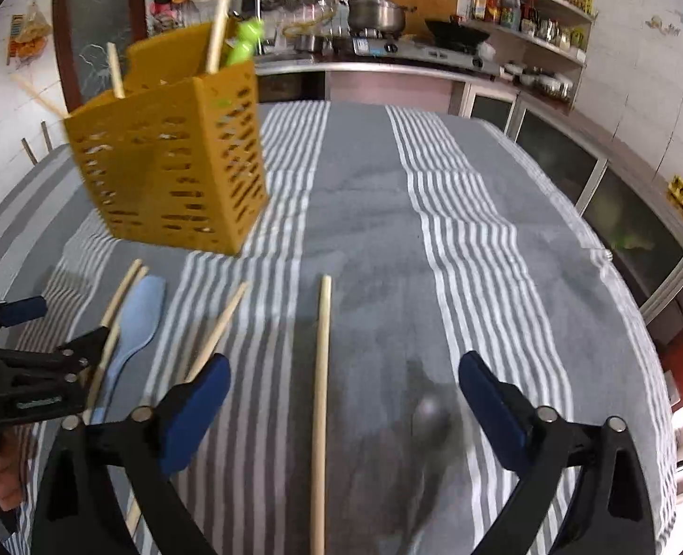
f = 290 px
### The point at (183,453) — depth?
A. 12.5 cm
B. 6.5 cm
B

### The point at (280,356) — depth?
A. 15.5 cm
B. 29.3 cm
A

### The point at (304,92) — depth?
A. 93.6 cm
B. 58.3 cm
A

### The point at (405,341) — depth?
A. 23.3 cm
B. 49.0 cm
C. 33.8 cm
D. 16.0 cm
D

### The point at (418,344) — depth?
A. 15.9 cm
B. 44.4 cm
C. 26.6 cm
A

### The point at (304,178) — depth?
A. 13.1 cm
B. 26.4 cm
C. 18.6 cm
B

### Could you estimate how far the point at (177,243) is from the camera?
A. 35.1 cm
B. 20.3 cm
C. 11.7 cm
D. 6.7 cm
B

